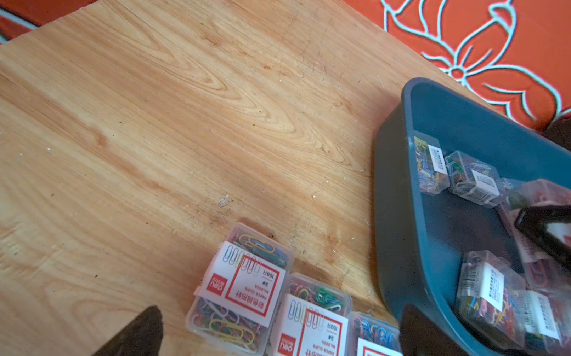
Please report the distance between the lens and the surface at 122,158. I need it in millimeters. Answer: 187 millimeters
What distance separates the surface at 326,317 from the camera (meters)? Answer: 0.162 meters
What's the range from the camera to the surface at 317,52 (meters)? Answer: 0.348 meters
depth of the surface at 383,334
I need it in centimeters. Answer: 17.2 centimeters
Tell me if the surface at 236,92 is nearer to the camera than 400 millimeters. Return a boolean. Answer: true
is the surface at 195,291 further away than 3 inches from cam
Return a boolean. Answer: true
